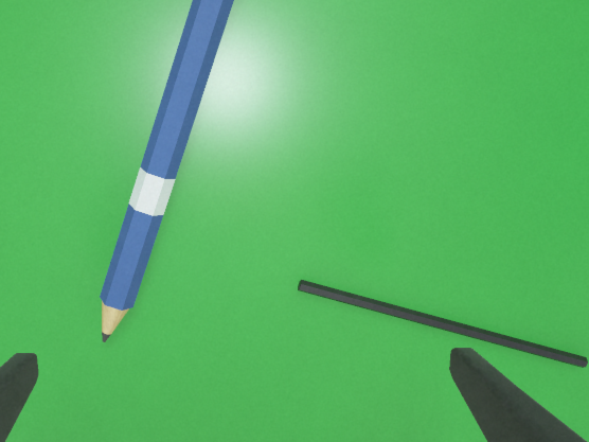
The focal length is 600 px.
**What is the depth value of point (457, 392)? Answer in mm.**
165 mm

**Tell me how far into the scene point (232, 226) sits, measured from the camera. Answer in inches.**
5.8 in

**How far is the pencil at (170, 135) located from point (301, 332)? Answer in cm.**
6.1 cm

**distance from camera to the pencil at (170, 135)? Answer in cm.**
13.2 cm

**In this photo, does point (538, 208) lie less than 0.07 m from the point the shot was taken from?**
no

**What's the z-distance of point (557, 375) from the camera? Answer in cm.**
16.6 cm

